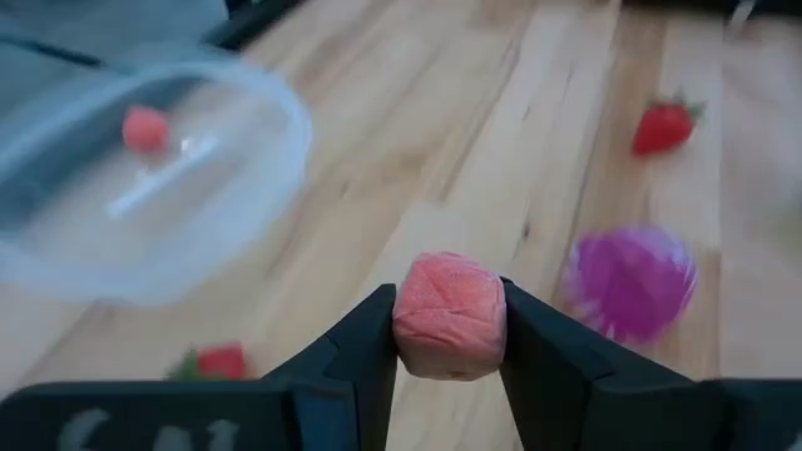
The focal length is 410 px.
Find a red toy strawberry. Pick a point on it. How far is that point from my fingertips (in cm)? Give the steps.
Where the fingertips would meet: at (442, 300), depth ≈ 11.0 cm
Red toy strawberry: at (669, 118), depth ≈ 26.0 cm
Forward = object depth − fingertip depth = 26.0 − 11.0 = 15.0 cm
Right of the fingertips ≈ 16.1 cm
Down from the fingertips ≈ -9.1 cm
Straight-line distance = √(forward² + right² + down²) = √(15.0² + 16.1² + (-9.1)²) = 23.8 cm
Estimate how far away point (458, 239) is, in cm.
23.9
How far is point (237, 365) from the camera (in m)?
0.184
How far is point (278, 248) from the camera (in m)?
0.243
